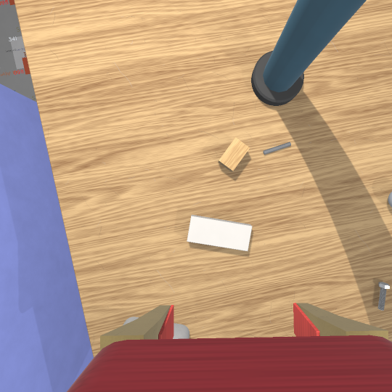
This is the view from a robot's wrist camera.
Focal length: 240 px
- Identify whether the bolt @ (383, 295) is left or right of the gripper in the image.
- Right
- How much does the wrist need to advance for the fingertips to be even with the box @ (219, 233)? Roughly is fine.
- About 280 mm
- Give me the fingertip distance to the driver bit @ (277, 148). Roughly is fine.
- About 347 mm
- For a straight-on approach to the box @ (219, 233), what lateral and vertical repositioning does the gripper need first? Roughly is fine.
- 2 mm left, 14 mm up
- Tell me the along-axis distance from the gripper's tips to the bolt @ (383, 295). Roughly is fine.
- About 311 mm
